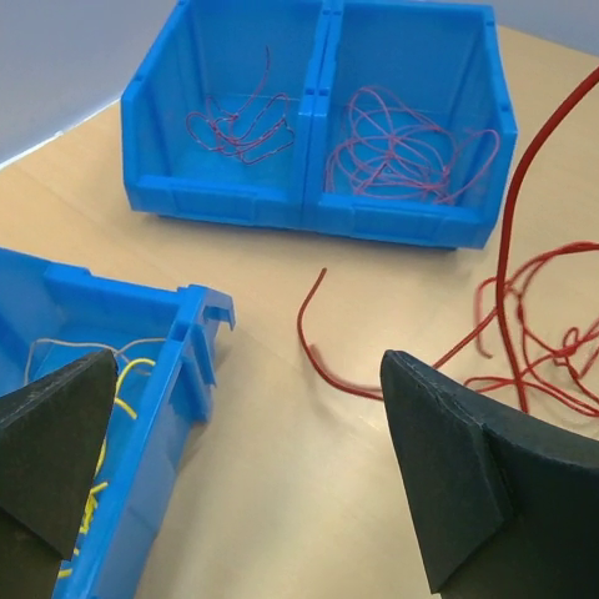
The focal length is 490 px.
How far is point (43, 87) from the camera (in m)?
0.507
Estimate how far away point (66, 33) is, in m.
0.494
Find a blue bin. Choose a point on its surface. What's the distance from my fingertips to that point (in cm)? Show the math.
Where the fingertips would meet: at (247, 359), depth ≈ 14.9 cm
Blue bin: at (431, 53), depth ≈ 48.9 cm
Ahead = object depth − fingertip depth = 48.9 − 14.9 = 34.0 cm
Right of the fingertips ≈ 17.2 cm
Down from the fingertips ≈ -27.2 cm
Straight-line distance = √(ahead² + right² + down²) = √(34.0² + 17.2² + (-27.2)²) = 46.8 cm
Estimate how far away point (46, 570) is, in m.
0.104
